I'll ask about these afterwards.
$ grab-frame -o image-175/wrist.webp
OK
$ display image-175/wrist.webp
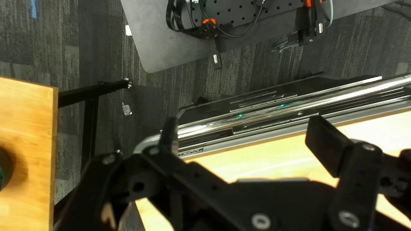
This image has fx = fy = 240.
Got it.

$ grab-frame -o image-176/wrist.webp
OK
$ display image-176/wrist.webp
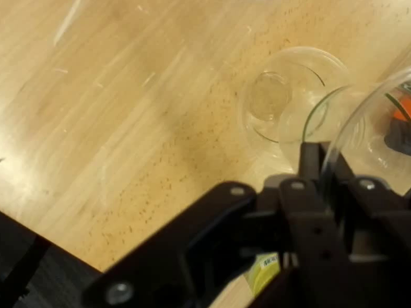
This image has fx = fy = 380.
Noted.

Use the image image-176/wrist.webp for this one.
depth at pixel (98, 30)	0.37 m
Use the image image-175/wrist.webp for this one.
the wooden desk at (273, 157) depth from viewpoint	0.48 m
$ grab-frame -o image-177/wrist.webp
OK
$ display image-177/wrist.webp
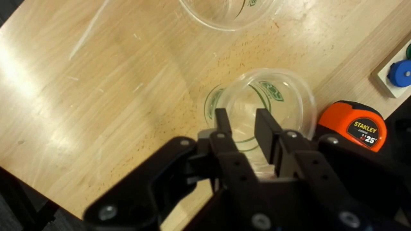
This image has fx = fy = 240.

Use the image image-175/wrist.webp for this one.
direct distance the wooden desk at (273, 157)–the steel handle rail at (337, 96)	0.17 m
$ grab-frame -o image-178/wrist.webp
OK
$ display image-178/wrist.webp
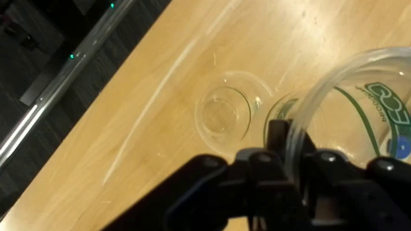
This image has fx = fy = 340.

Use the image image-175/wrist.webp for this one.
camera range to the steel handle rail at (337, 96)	0.46 m
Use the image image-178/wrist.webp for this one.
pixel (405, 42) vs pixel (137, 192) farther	Pixel (405, 42)
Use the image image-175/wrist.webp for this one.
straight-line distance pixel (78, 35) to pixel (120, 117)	0.52 m
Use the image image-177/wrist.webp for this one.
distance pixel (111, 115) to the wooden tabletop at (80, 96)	0.04 m
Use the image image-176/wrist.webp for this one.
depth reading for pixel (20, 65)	0.37 m
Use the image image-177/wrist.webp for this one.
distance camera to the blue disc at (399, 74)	0.32 m
